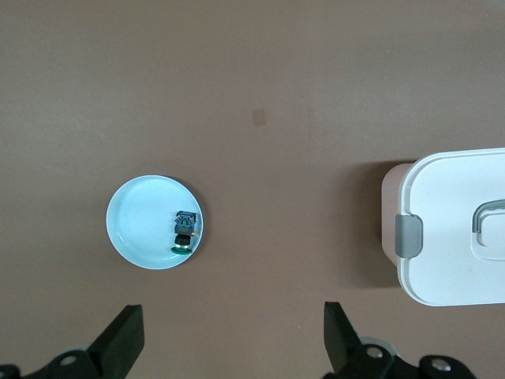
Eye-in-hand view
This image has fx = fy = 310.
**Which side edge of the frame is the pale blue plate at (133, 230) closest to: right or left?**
left

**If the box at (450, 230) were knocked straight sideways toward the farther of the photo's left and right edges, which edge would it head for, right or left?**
left

